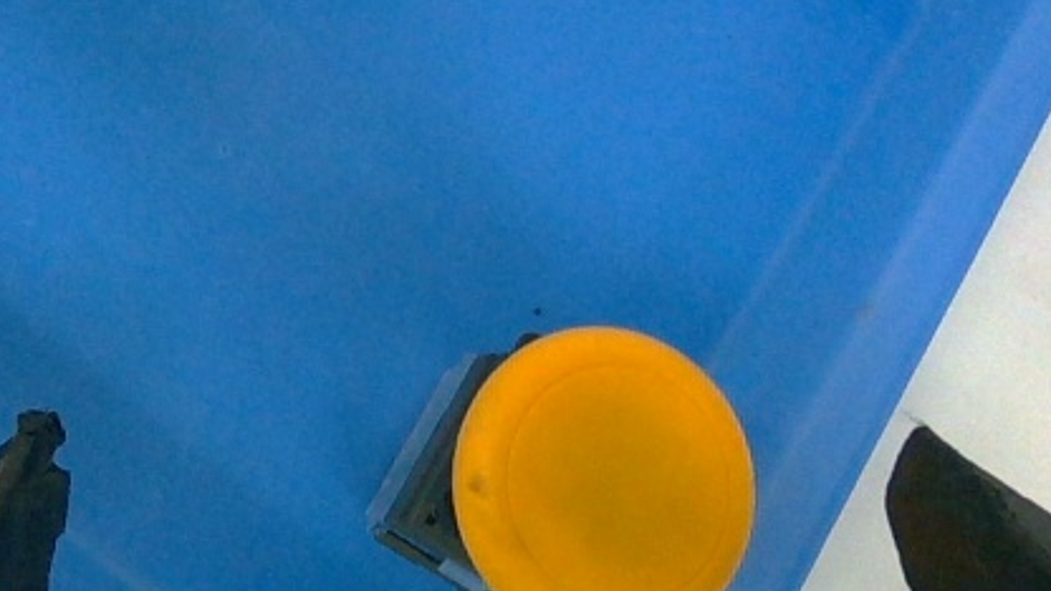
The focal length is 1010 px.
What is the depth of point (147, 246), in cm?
19.1
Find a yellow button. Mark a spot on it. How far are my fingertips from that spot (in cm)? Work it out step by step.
Where the fingertips would meet: pixel (474, 472), depth ≈ 10.1 cm
Yellow button: pixel (602, 486), depth ≈ 11.8 cm
Forward = object depth - fingertip depth = 11.8 - 10.1 = 1.7 cm
Right of the fingertips ≈ 1.6 cm
Down from the fingertips ≈ 0.5 cm
Distance = √(forward² + right² + down²) = √(1.7² + 1.6² + 0.5²) = 2.4 cm
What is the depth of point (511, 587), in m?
0.115
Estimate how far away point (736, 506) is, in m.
0.120
